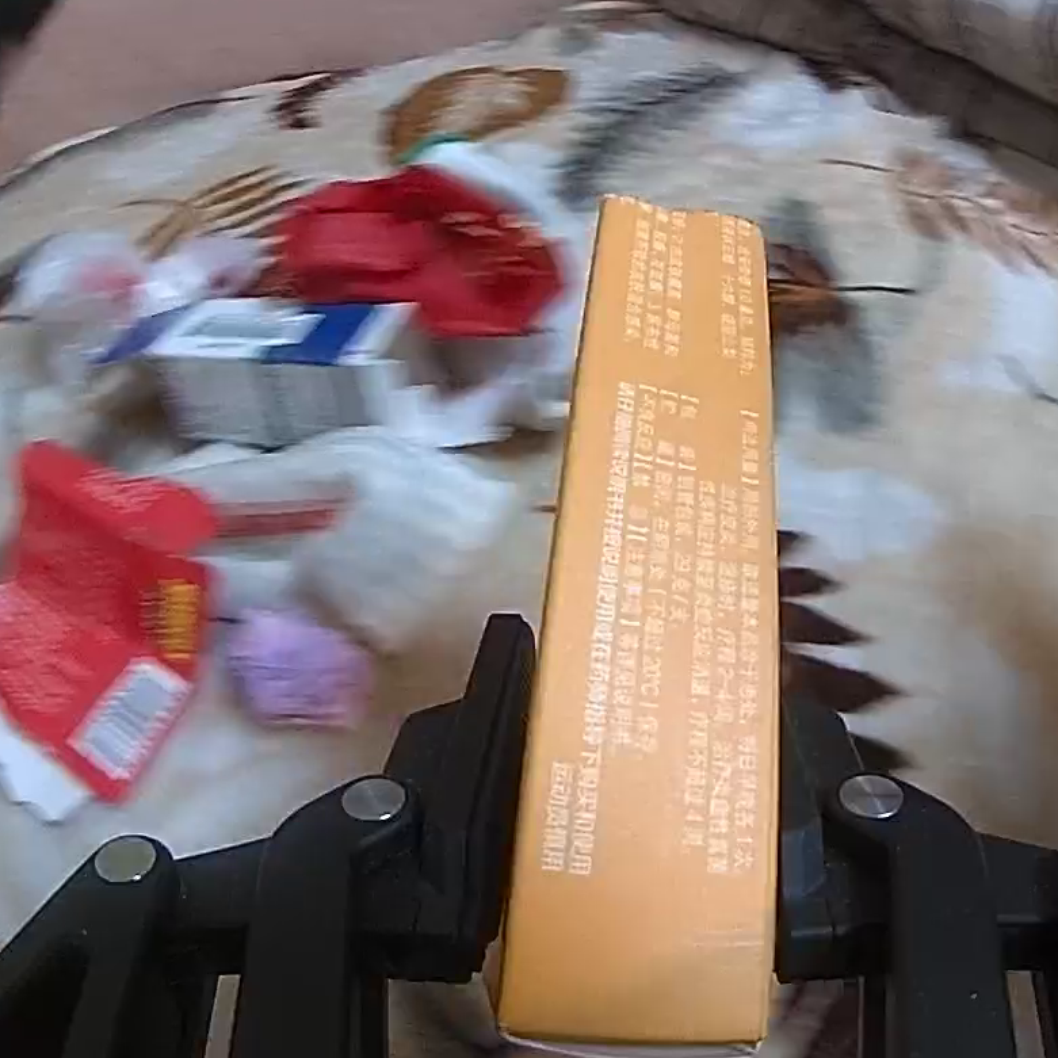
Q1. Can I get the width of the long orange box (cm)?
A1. 2.3 cm

